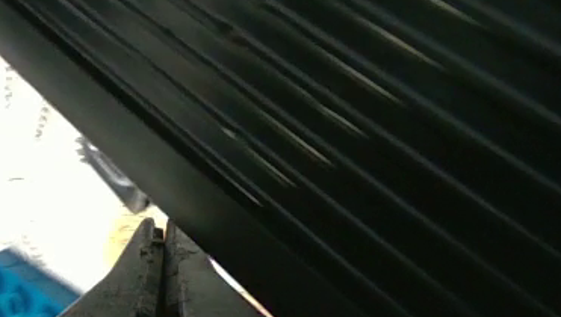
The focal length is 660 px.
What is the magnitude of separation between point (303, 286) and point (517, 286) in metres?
0.02

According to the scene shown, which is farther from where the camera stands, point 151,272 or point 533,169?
point 151,272

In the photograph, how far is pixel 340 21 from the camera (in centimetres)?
6.5

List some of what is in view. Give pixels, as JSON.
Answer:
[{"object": "silver fitting", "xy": [118, 180]}]

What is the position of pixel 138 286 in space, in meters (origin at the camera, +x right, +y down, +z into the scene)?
(-0.022, 0.020, 0.099)

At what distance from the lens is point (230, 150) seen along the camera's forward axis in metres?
0.08

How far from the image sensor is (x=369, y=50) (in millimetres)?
64

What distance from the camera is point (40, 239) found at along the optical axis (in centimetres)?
21.9

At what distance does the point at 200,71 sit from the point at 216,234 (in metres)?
0.02

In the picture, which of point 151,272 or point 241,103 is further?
point 151,272

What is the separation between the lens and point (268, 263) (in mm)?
78

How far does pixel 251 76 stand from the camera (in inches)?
2.83

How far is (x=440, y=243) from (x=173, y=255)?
59mm

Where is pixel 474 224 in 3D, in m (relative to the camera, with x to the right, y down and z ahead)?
(0.018, 0.006, 0.065)

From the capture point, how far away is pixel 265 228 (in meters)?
0.08

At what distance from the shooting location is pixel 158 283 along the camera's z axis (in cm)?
10.3

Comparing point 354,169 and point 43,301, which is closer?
point 354,169
